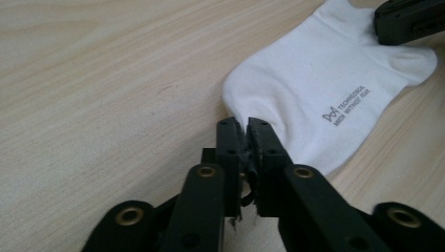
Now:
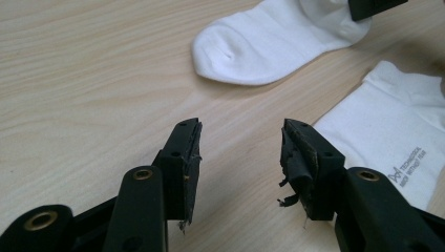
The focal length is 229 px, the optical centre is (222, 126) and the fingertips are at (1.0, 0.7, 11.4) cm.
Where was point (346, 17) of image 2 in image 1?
out of view
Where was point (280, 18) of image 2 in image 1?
out of view
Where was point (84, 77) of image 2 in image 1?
out of view
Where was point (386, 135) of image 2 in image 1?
[327, 74]
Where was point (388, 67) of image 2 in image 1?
[339, 2]
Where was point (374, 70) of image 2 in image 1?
[324, 5]
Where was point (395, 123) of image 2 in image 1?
[339, 61]
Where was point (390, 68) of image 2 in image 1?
[342, 3]
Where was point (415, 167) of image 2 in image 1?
[354, 105]
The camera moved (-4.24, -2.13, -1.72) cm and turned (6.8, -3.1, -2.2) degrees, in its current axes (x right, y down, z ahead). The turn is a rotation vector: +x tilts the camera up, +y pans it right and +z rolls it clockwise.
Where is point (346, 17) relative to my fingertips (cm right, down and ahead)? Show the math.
In image 1: out of view, so can't triangulate
Depth ~ 20.4 cm
Right of the camera ~ 11.2 cm
Down from the camera ~ -9.8 cm
Offset = (right, down, depth) - fingertips = (11.2, -9.8, 20.4) - (1.0, 0.7, 11.4) = (10.2, -10.5, 9.0) cm
Between the fingers? no
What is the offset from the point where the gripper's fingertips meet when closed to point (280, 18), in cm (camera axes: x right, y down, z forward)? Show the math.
In image 1: out of view, so can't triangulate
Depth ~ 21.7 cm
Right of the camera = (x - centre x) * depth / focal length = (280 - 222) * 21.7 / 229 = 5.5 cm
Down from the camera = (y - centre y) * depth / focal length = (18 - 126) * 21.7 / 229 = -10.2 cm
Offset = (right, down, depth) - fingertips = (5.5, -10.2, 21.7) - (1.0, 0.7, 11.4) = (4.5, -10.9, 10.3) cm
Between the fingers? no
